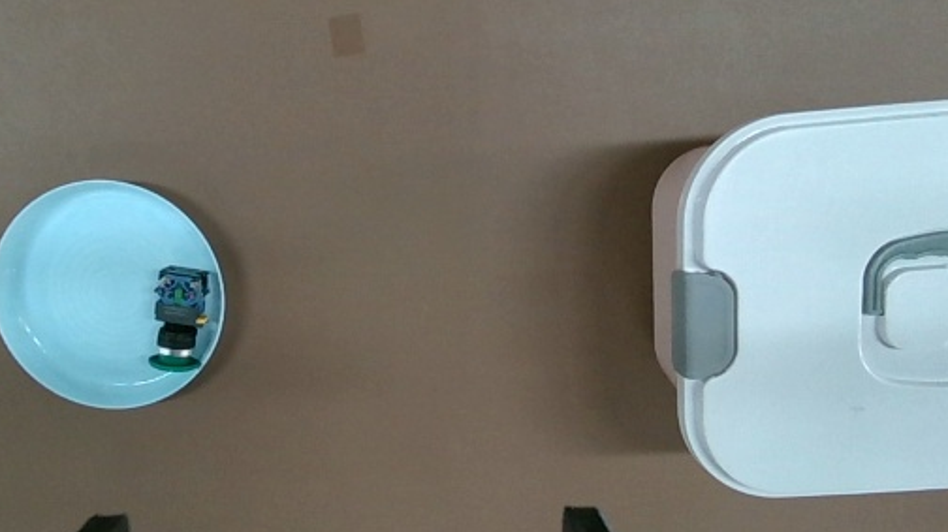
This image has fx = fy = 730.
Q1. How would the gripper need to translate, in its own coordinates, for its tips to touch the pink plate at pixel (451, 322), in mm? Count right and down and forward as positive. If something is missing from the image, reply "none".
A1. none

Q2. At which pixel can you see a white lidded box, and how far away, in mm? If something is missing from the image, reply "none".
A2. (841, 296), 426 mm

